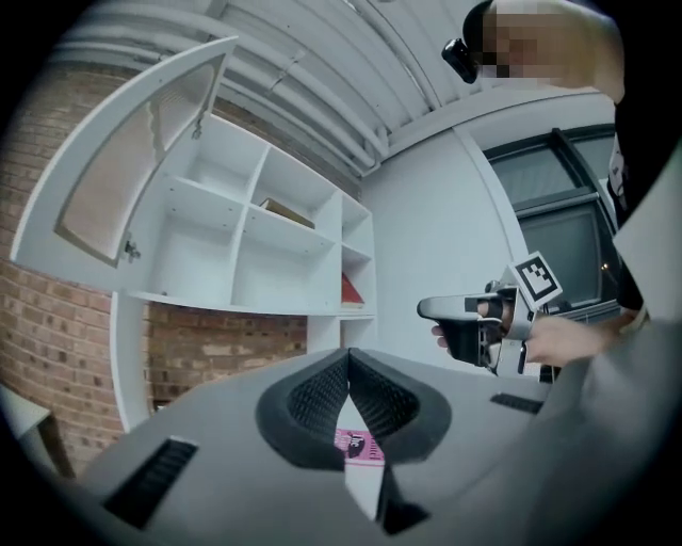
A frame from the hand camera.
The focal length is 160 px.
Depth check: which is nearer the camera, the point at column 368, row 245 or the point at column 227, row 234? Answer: point at column 227, row 234
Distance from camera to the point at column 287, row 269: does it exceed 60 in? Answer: No.
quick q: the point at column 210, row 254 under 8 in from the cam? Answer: No.
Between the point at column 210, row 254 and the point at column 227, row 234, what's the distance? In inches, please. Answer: 4.3
